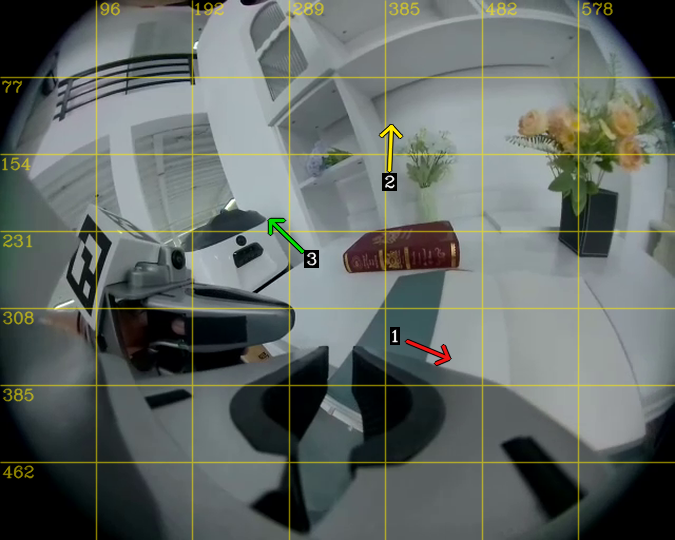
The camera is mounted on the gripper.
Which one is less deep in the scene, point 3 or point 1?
point 1
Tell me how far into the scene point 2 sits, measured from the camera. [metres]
0.446 metres
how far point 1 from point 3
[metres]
1.283 metres
